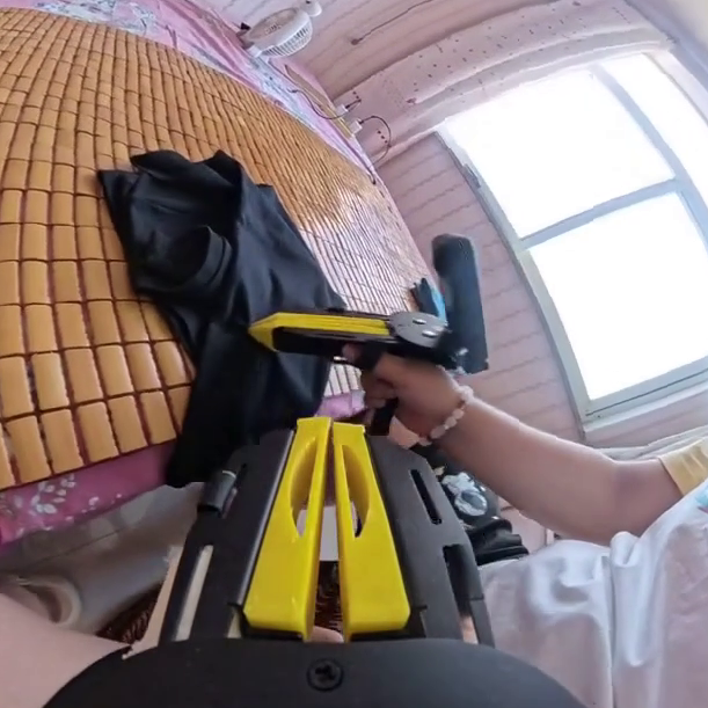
Depth to the spot at [151, 207], please. No need to be exact. Write numbers in words. Answer: Thirty-four centimetres
Camera distance of the spot at [87, 377]? No need to be exact. Write numbers in words. Answer: Twenty-one centimetres
How far does the camera sit from the spot at [352, 160]? No need to be exact. Write numbers in words. Answer: One hundred forty-one centimetres
How far is the spot at [352, 160] from the spot at [567, 304]? No need to be exact. Write numbers in words. Answer: One hundred sixty-four centimetres
